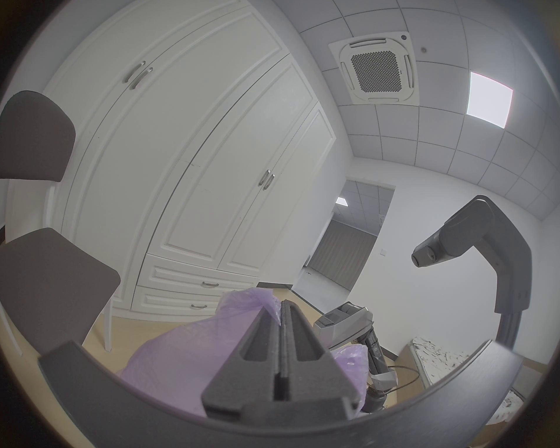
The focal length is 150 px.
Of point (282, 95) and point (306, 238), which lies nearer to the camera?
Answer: point (282, 95)
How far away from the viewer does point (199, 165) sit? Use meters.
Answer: 0.59
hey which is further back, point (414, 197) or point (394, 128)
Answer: point (414, 197)
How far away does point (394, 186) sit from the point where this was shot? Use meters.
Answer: 2.18
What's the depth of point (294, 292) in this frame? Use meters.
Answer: 2.61
